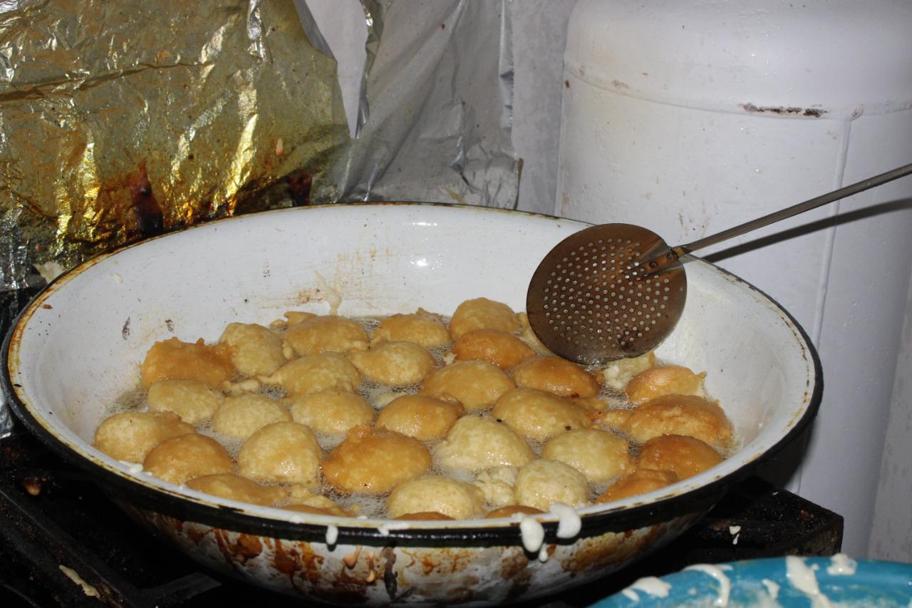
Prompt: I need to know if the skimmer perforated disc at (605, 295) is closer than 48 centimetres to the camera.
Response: no

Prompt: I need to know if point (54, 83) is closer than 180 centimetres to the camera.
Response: yes

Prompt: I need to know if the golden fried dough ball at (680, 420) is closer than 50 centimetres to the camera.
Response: no

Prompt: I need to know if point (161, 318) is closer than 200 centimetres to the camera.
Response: yes

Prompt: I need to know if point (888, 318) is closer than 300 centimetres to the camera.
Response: yes

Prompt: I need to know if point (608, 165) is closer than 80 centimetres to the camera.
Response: no

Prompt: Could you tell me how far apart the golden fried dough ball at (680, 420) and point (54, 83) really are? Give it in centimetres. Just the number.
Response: 55.5

